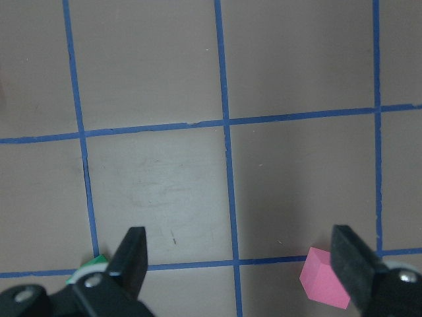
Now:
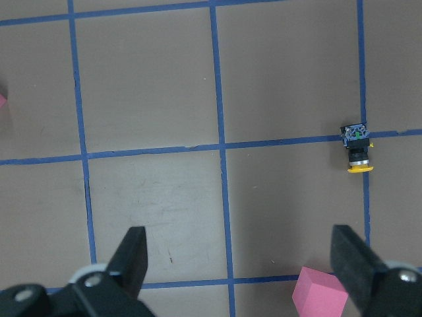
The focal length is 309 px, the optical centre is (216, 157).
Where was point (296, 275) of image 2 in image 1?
[304, 256]
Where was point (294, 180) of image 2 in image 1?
[302, 157]
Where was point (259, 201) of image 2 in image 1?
[265, 180]
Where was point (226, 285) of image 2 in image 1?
[231, 266]
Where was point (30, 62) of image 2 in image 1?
[21, 34]
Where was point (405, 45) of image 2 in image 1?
out of view
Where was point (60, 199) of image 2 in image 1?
[58, 179]
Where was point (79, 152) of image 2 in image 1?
[76, 130]
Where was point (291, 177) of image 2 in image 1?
[299, 154]
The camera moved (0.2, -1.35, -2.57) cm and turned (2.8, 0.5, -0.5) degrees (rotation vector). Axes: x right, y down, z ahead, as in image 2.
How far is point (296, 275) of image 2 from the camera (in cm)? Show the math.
In image 1: (304, 256)
Lens distortion: small
Corrected for the turn = (304, 256) rotated by (-2.8, -0.5, 0.5) degrees = (302, 273)
Disparity in x = 302 − 296 = 6 px, too small to triangulate
Depth by eye ≈ 53.3 cm
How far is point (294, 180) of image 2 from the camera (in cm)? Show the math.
In image 1: (302, 157)
Lens distortion: small
Corrected for the turn = (302, 157) rotated by (-2.8, -0.5, 0.5) degrees = (299, 173)
Disparity in y = 173 − 180 = -7 px, too small to triangulate
Depth by eye ≈ 52.2 cm
